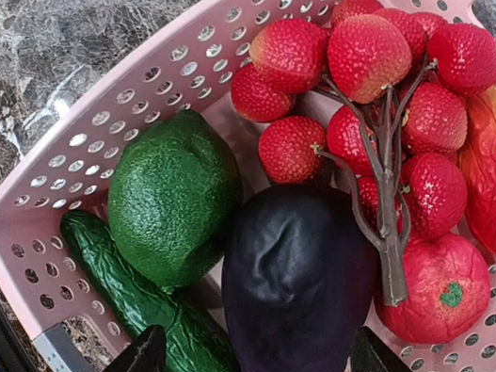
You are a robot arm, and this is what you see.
To touch the eggplant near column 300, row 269 and then the green cucumber, should the gripper travel to the right or left?
Left
With x set to the green cucumber's center column, would img[:, x:] contain the eggplant's center?
Yes
After rotating the image 180 degrees, would the eggplant be shown lower than the green cucumber?
Yes
